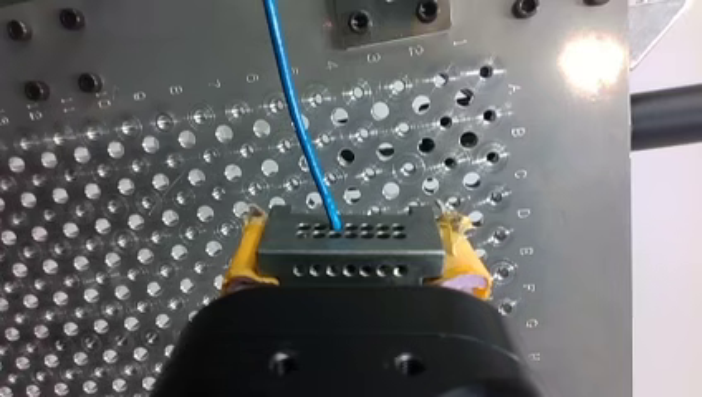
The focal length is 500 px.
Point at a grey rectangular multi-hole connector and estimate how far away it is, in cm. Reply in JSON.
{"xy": [386, 248], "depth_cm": 11.2}
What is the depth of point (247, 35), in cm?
24.3
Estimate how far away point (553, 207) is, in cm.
26.4
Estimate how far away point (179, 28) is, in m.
0.25
